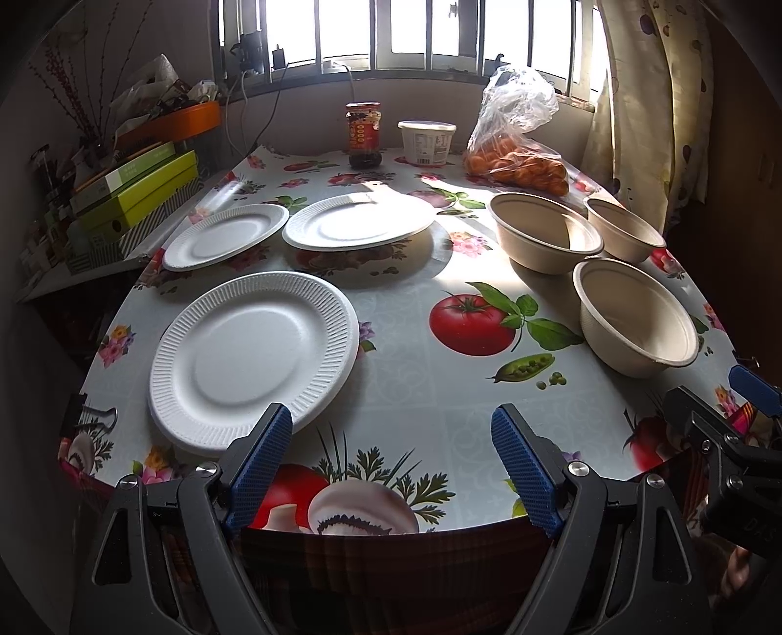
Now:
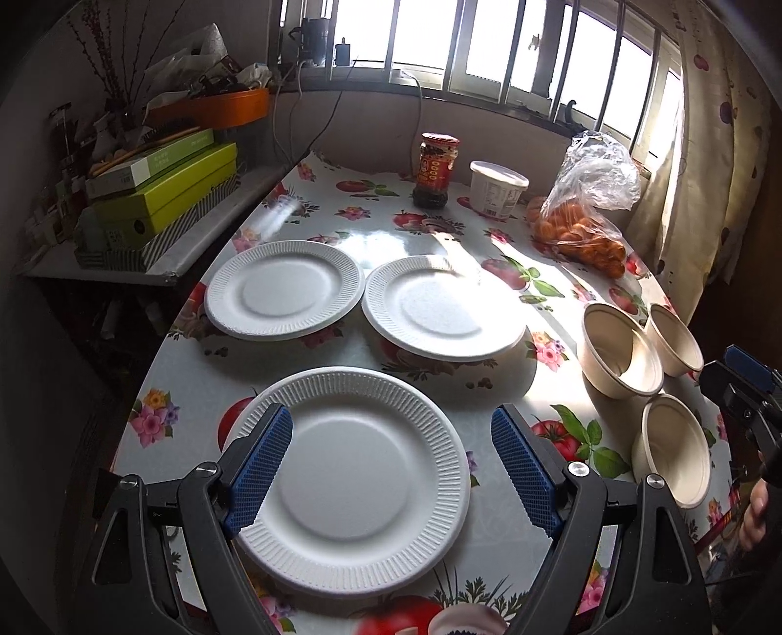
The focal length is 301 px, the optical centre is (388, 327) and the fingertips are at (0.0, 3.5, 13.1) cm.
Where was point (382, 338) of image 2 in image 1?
[296, 249]
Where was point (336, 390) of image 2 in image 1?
[250, 289]
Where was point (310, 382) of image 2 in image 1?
[229, 288]
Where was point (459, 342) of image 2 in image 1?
[363, 241]
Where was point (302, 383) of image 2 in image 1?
[224, 289]
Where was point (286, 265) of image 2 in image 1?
[229, 225]
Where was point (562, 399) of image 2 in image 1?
[482, 278]
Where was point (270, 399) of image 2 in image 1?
[196, 304]
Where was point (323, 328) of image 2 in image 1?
[246, 251]
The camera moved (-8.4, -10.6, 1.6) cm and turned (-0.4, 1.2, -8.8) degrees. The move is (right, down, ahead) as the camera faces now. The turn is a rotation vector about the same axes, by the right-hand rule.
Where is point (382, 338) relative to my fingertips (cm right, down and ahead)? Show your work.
Same point in image 1: (296, 249)
Lens distortion: small
Corrected for the turn = (296, 249) rotated by (0.4, -1.2, 8.8) degrees = (302, 233)
Parallax in y = 233 - 338 = -105 px
Pixels from centre = 233 - 327 = -94 px
Depth = (focal length * move down - pixels from centre * move ahead) / parallax = (301 * (-10.6) - (-94) * 1.6) / (-105) = (-3190.6 - (-150.4)) / (-105) = -3040.2 / (-105) = 29.0 cm
Right of the camera = (x - centre x) * depth / focal length = (382 - 388) * 29.0 / 301 = -0.6 cm
Down from the camera = (y - centre y) * depth / focal length = (338 - 327) * 29.0 / 301 = 1.1 cm
Offset = (right, down, depth) - fingertips = (-0.6, 1.1, 29.0) - (0.0, 3.5, 13.1) = (-0.6, -2.4, 15.9) cm
Between the fingers? no
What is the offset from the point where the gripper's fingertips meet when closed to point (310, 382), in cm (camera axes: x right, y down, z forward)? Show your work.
Same point in image 1: (229, 288)
Lens distortion: too large to triangulate
Depth by eye: about 23.2 cm
Right of the camera: about -6.3 cm
Down from the camera: about 4.4 cm
Offset = (right, down, depth) - fingertips = (-6.3, 4.4, 23.2) - (0.0, 3.5, 13.1) = (-6.3, 0.9, 10.1) cm
Between the fingers? no
